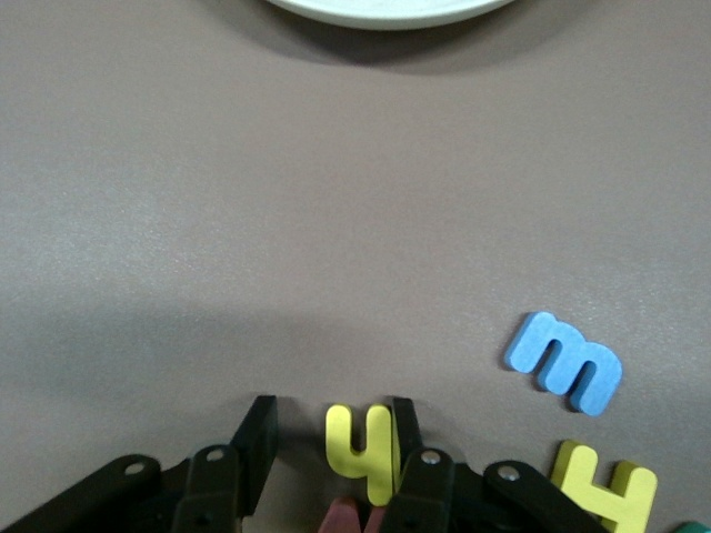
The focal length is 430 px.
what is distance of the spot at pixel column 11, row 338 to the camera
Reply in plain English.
The camera is 168 millimetres from the spot at pixel column 11, row 338.

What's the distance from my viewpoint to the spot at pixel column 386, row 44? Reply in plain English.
Around 178 millimetres.

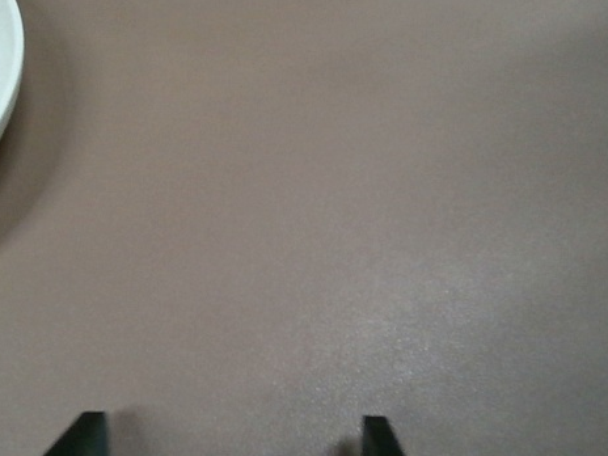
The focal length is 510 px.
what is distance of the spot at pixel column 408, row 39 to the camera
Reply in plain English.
The camera is 252 millimetres from the spot at pixel column 408, row 39.

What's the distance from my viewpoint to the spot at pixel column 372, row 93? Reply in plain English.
Around 231 millimetres.

